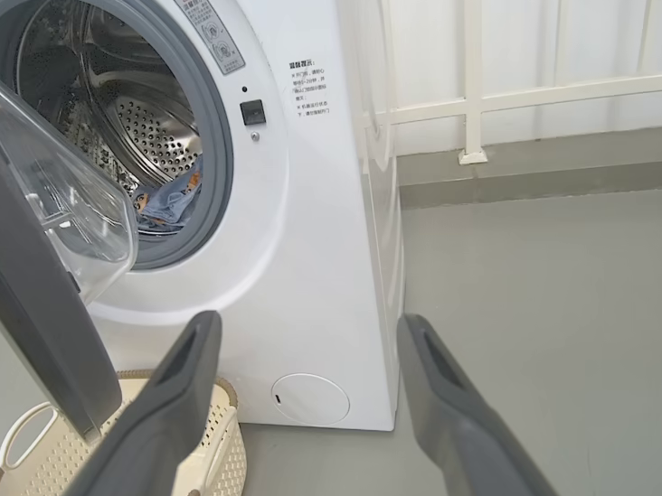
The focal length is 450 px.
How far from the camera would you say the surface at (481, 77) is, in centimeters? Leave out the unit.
110

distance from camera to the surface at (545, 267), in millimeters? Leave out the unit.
908

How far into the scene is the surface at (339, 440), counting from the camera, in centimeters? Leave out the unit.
61

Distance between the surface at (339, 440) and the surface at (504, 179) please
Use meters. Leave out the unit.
0.82

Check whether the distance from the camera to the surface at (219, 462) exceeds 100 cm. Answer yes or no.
no

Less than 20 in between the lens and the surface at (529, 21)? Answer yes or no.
no

